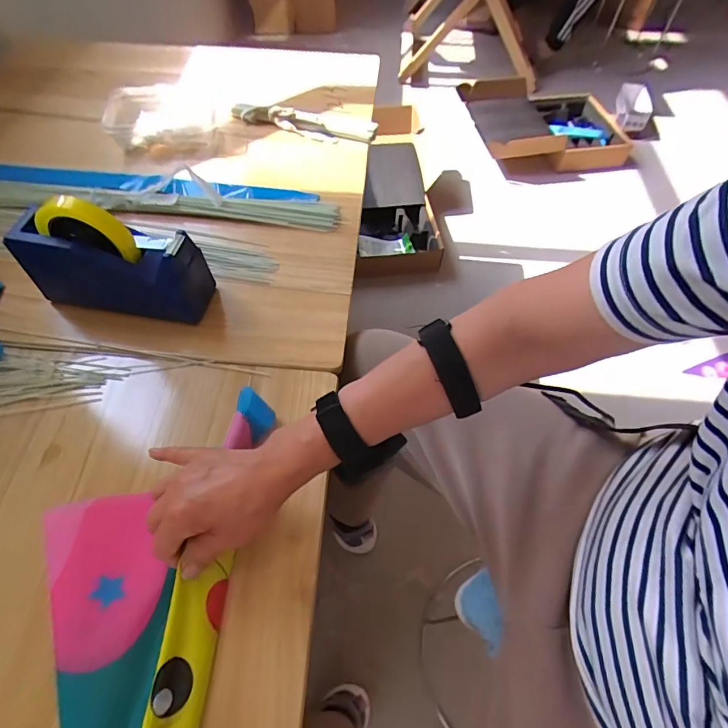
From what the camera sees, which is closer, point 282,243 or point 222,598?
point 222,598

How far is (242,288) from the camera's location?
0.57m

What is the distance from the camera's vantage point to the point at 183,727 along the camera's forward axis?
12.18 inches

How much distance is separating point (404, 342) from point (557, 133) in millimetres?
1302

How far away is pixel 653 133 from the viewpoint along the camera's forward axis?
161.8cm

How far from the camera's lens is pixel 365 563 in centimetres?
85.0

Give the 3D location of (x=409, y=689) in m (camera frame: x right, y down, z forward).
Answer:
(0.080, 0.584, 0.754)

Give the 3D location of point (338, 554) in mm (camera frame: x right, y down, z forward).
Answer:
(-52, 381, 846)

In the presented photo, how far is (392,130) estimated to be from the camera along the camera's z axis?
1.39 metres

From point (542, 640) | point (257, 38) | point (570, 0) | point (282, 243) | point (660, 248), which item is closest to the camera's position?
point (660, 248)

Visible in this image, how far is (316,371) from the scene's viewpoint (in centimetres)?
50.4

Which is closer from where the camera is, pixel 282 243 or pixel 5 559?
pixel 5 559

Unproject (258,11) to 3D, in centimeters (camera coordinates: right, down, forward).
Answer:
(-49.6, -164.4, 208.2)

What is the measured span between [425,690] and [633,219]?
1658 mm

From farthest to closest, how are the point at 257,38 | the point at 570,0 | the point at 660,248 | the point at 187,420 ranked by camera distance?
the point at 257,38 → the point at 570,0 → the point at 187,420 → the point at 660,248

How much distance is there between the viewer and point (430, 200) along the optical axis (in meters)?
1.32

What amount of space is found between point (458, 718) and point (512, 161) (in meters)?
1.52

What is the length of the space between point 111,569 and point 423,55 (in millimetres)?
1917

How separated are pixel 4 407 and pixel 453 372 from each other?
1.580 ft

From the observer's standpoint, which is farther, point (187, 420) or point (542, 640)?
point (187, 420)

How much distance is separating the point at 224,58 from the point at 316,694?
1.31 meters

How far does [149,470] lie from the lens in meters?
0.43

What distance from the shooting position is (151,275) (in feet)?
1.53
